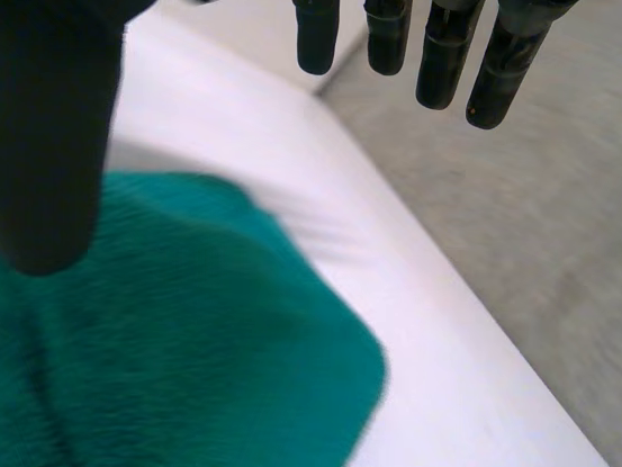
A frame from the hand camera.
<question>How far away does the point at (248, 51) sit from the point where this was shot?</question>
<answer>778 mm</answer>
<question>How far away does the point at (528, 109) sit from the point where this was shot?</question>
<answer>659 mm</answer>
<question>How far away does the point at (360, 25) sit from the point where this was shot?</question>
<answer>855 mm</answer>
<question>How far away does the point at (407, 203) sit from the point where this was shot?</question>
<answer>768 mm</answer>
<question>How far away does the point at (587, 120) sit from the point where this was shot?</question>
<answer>607 mm</answer>
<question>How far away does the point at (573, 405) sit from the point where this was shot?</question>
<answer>577 mm</answer>
